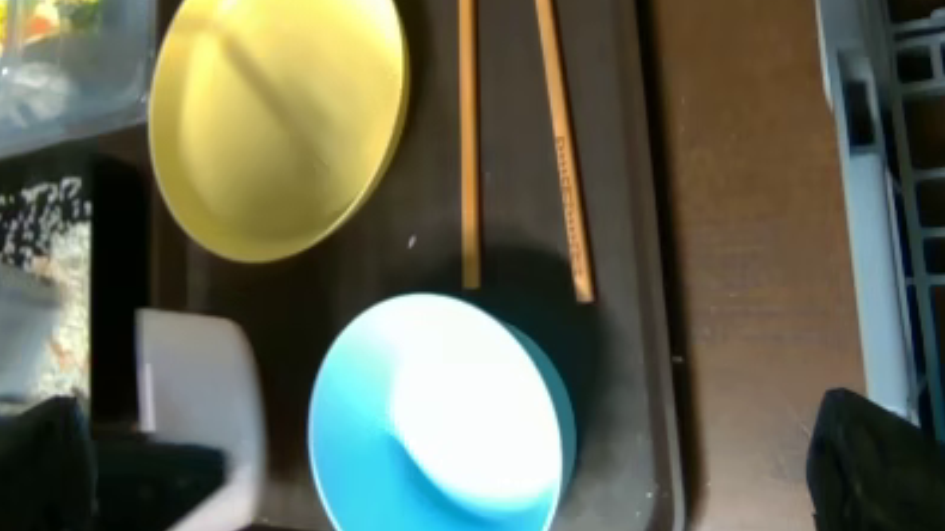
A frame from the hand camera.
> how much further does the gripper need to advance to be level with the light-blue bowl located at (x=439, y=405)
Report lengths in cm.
21.2 centimetres
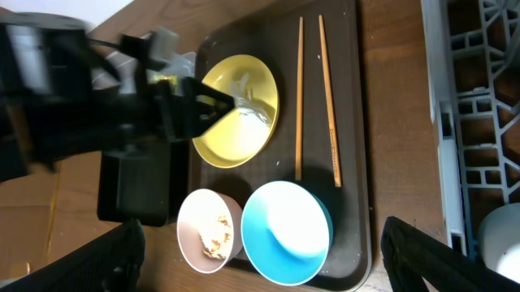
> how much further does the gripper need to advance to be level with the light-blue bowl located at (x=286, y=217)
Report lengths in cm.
21.2 centimetres
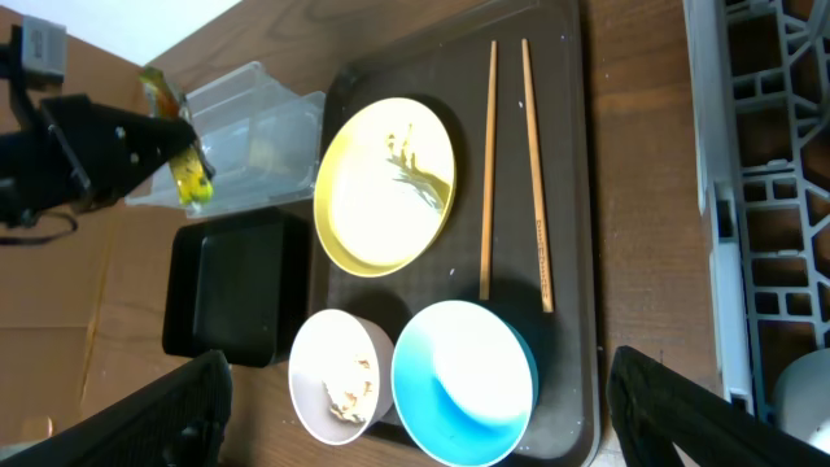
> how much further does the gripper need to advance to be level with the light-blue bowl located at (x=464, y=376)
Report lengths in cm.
20.1 centimetres
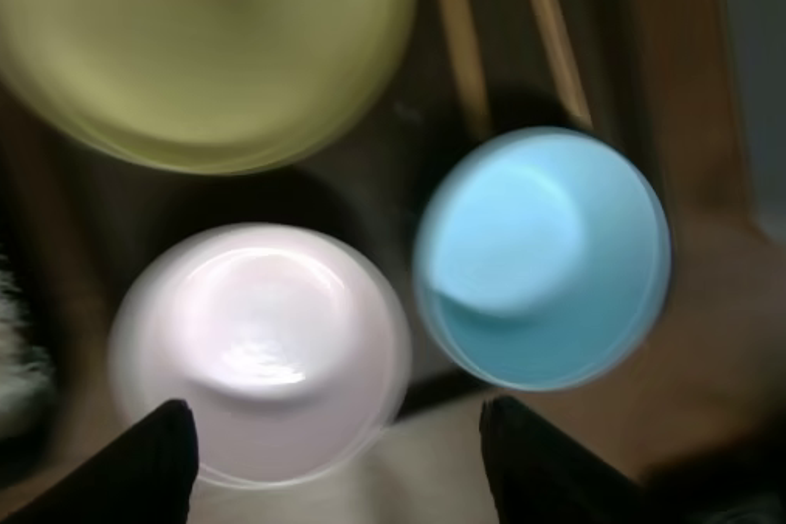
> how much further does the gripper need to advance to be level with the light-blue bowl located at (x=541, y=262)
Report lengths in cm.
17.7 centimetres
